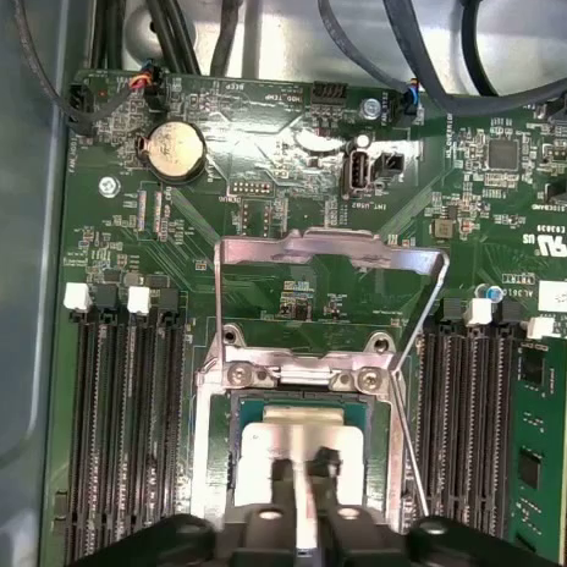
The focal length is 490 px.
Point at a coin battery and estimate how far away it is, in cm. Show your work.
Location: (177, 149)
Opposite edges: (159, 124), (187, 181)
Apparent size = √((187 - 159)² + (181 - 124)²) = 64 px
Actual size ≈ 2.3 cm
Depth = focal length · actual size / apparent size = 490 · 2.3 / 64 = 17.6 cm
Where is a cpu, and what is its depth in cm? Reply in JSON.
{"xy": [263, 450], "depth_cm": 16.8}
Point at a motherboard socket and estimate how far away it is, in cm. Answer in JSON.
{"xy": [210, 445], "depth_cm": 17.4}
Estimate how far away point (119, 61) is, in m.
0.194
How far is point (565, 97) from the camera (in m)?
0.176
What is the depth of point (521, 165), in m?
0.185
